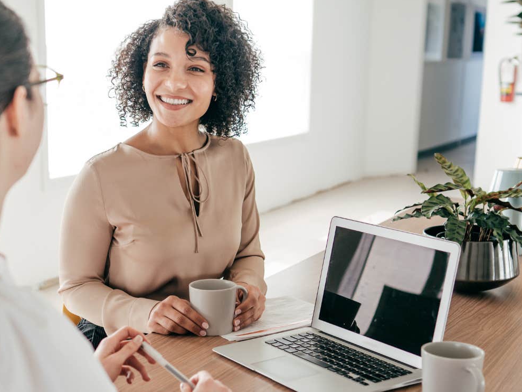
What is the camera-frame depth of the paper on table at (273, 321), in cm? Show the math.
Opposite edges: (221, 336), (312, 316)
Real span across the line of sight ≈ 19.0 cm
Apparent span = √((312 − 221)² + (336 − 316)²) = 93 px
Focal length ≈ 650 px
Distance = focal length × real span / apparent span = 650 × 19.0 / 93 = 132.8 cm
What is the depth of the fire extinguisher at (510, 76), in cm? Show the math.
Opposite edges: (510, 57), (504, 102)
Real span across the line of sight ≈ 37.2 cm
Apparent span = √((510 − 504)² + (102 − 57)²) = 45 px
Distance = focal length × real span / apparent span = 650 × 37.2 / 45 = 537.3 cm
